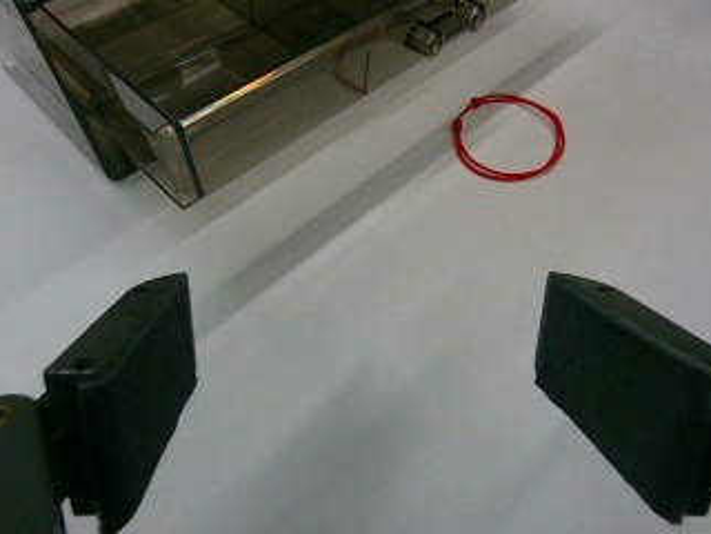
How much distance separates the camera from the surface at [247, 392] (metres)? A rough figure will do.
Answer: Around 0.15 m.
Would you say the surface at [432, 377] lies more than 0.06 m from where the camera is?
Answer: Yes.
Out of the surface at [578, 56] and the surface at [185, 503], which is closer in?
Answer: The surface at [185, 503].
